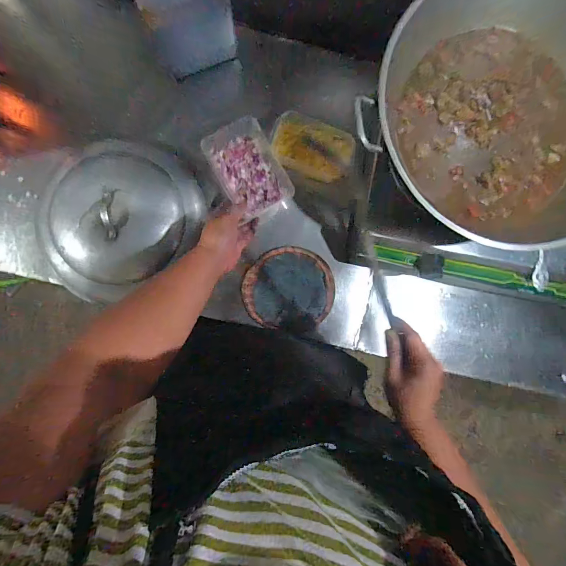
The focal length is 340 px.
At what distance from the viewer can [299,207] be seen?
0.684 m

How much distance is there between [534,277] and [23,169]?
0.981 m

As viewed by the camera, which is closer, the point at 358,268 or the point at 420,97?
the point at 420,97

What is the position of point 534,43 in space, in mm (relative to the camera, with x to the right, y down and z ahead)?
(414, -394, 556)

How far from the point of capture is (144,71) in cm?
66.0

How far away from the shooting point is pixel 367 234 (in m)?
0.670

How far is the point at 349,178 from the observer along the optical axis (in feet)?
2.139

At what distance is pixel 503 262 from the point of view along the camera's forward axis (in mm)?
605

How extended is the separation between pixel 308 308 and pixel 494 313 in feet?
1.268

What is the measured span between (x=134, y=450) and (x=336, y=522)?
0.408 feet

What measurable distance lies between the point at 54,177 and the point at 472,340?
0.899 m

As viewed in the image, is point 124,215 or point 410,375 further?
point 124,215

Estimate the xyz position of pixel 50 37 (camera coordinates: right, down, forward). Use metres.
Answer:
(-0.577, -0.608, 0.838)

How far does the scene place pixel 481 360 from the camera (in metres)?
0.715

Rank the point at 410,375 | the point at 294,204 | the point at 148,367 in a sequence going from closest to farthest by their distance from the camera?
the point at 148,367
the point at 410,375
the point at 294,204

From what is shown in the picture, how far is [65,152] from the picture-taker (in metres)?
0.668

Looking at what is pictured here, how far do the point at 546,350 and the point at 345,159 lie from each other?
1.926 ft

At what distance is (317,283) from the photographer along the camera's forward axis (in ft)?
2.245

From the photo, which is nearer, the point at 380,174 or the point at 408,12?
the point at 408,12

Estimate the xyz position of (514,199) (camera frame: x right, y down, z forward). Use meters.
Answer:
(0.367, -0.133, 0.537)

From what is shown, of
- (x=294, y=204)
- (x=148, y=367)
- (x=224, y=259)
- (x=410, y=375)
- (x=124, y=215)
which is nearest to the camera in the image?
(x=148, y=367)

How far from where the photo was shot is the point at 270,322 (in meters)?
0.679

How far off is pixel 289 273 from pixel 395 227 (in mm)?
222
